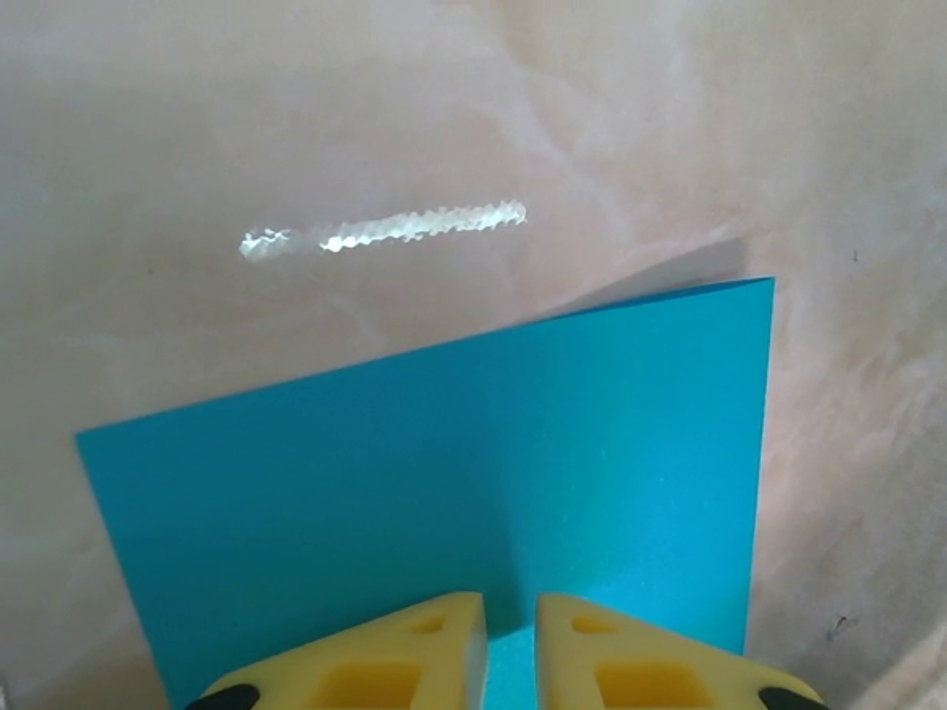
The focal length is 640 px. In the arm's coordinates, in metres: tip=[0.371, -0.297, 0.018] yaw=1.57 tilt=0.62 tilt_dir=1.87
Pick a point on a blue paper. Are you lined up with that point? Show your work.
Blue paper: at (571, 453)
Where the gripper would land if it went straight down: (499, 613)
Gap right in the picture ≈ 0.013 m
Gap up in the picture ≈ 0.023 m
Picture right, in the arm's axes = (cos(yaw), sin(yaw)) = (cos(1.57), sin(1.57)) = (0.001, 1.000)
Picture up, in the arm's axes = (-sin(yaw), cos(yaw)) = (-1.000, 0.001)
Move = gap right × picture right + gap up × picture up = 0.013 × (0.001, 1.000) + 0.023 × (-1.000, 0.001) = (-0.023, 0.013) m
New position = tip + move = (0.371, -0.297) + (-0.023, 0.013) = (0.348, -0.284) m
Distance to move = √((-0.023)² + 0.013²) = 0.026 m
Lined up (within 0.02 m)? 0.026 ≥ 0.02, so no
